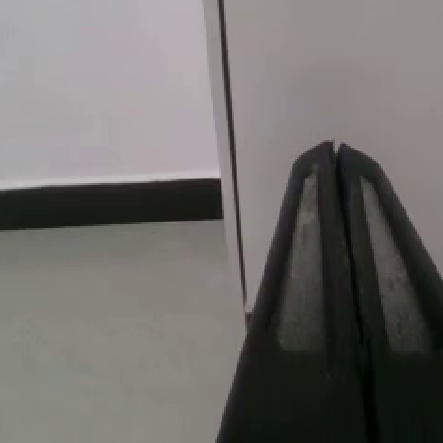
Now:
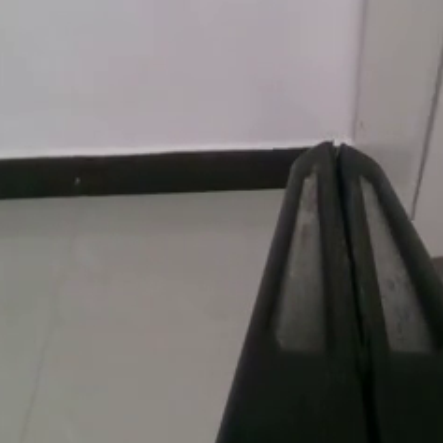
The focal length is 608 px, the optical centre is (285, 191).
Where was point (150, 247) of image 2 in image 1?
[8, 289]
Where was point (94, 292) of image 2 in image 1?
out of view
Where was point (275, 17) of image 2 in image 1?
[121, 47]
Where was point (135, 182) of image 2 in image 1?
[1, 218]
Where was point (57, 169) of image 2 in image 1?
out of view
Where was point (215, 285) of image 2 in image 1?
[70, 330]
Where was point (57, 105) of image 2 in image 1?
out of view
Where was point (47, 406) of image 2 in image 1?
out of view
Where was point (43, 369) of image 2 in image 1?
out of view
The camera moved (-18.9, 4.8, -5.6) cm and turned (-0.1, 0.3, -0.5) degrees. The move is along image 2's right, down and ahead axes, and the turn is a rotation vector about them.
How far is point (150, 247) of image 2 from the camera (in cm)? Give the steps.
Same point in image 1: (8, 289)
Lens distortion: small
With the camera's turn undone = (8, 289) rotated by (0.1, -0.3, 0.5) degrees = (3, 286)
Disparity in x = 3 - 150 = -147 px
Pixels from centre = 3 - 285 = -282 px
Depth = (focal length * move right - pixels from centre * move ahead) / disparity = (608 * (-18.9) - (-282) * (-5.6)) / (-147) = (-11491.2 - 1579.2) / (-147) = -13070.4 / (-147) = 88.9 cm
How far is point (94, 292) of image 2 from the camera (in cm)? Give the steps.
Same point in image 1: out of view, so can't triangulate
Depth by eye ~ 82.6 cm
